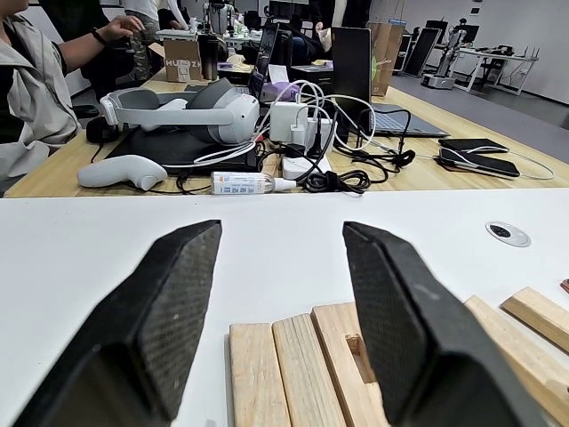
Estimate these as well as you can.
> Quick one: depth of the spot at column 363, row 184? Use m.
0.488 metres
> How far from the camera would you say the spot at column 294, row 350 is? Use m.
0.216 metres
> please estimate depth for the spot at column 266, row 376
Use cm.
19.8 centimetres
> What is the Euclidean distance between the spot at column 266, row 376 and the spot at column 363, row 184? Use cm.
37.6 centimetres
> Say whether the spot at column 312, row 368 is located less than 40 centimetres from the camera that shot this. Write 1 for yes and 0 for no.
1
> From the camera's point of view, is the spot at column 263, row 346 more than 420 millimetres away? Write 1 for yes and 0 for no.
0
